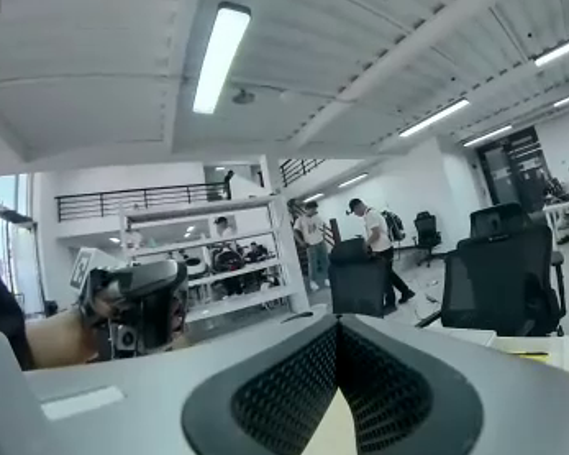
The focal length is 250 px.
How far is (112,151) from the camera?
3.053m

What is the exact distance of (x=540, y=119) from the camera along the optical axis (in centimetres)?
310.6

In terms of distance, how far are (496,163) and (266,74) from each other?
17.483ft

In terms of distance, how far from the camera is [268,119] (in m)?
3.264

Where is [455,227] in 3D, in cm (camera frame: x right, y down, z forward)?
(336.0, 7.4, 418.7)

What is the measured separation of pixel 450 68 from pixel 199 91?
2.925 meters

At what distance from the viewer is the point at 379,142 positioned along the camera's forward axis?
463.1 centimetres

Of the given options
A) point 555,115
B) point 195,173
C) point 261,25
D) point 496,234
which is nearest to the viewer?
point 496,234

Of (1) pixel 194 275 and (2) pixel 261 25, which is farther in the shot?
(1) pixel 194 275

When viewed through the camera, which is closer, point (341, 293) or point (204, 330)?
point (341, 293)

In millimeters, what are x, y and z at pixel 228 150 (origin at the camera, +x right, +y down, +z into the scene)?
(-880, -1160, 3723)

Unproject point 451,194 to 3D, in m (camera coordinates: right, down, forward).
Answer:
(3.222, -0.586, 4.062)

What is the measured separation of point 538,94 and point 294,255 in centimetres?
563.2

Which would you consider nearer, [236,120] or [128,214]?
[128,214]

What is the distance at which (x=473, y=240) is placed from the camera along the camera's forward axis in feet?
3.601

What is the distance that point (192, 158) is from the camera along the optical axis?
356.4cm

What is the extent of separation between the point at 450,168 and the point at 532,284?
13.378 ft

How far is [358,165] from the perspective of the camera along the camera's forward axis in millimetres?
4840

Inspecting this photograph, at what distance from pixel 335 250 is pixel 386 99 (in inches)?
100.94

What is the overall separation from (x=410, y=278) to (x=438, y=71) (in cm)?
353.8

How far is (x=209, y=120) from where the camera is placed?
302.7 centimetres

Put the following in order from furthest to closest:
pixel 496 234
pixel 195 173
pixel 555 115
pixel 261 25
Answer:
pixel 195 173 > pixel 555 115 > pixel 261 25 > pixel 496 234

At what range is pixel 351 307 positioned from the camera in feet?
5.340
